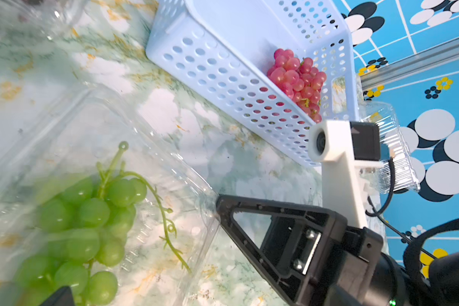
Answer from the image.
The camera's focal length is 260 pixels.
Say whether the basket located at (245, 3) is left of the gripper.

no

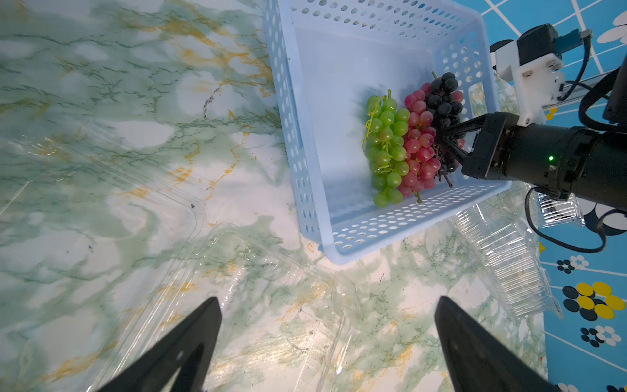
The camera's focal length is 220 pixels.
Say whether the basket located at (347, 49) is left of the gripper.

no

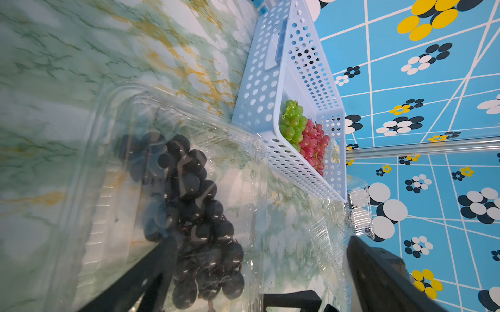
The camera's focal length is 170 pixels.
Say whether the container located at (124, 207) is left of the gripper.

yes

